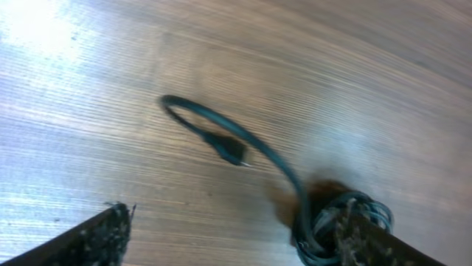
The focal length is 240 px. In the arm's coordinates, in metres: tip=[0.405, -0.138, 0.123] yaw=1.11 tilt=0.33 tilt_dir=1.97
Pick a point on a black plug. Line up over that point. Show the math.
Black plug: at (231, 148)
Spot straight below the gripper: (203, 141)
Gap right in the image ≈ 0.026 m
Gap up in the image ≈ -0.008 m
Image right, in the arm's axes = (cos(yaw), sin(yaw)) = (cos(1.11), sin(1.11)) = (0.445, 0.896)
Image up, in the arm's axes = (-sin(yaw), cos(yaw)) = (-0.896, 0.445)
Move = gap right × image right + gap up × image up = 0.026 × (0.445, 0.896) + (-0.008) × (-0.896, 0.445) = (0.019, 0.020) m
Goal = tip + move = (0.405, -0.138) + (0.019, 0.020) = (0.424, -0.118) m
Distance to move = √(0.019² + 0.020²) = 0.028 m
Already lined up (within 0.02 m)? 0.028 ≥ 0.02, so no
